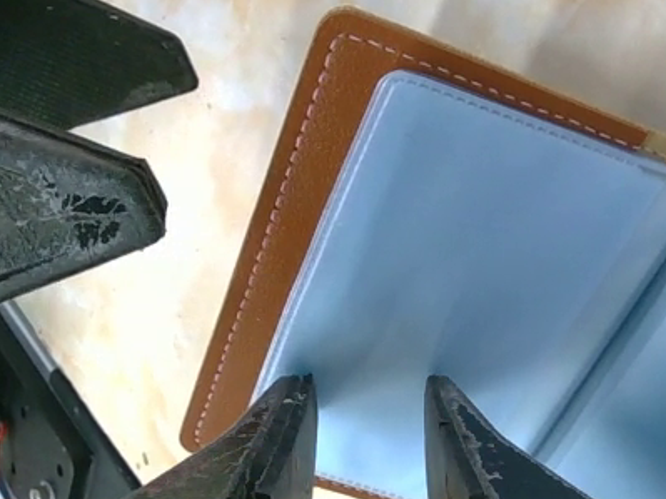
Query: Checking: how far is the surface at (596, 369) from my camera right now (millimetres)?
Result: It's about 133 millimetres away.
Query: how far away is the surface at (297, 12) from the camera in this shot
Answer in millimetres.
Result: The camera is 206 millimetres from the surface at (297, 12).
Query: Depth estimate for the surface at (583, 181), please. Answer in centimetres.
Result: It's roughly 12.1 centimetres from the lens.
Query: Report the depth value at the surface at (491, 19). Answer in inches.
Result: About 6.4 inches.
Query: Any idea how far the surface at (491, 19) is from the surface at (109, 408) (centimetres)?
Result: About 23.6 centimetres apart.
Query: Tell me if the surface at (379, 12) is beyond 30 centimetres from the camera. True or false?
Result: false
